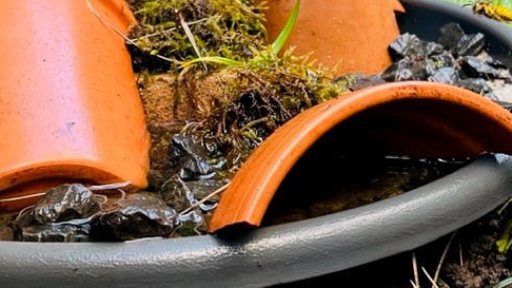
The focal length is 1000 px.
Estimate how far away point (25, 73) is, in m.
0.31
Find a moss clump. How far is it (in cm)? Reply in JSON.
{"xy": [233, 108], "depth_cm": 34.0}
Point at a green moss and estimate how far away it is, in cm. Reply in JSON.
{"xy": [186, 14], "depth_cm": 37.3}
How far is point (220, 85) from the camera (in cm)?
35.1
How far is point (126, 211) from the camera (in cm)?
28.2
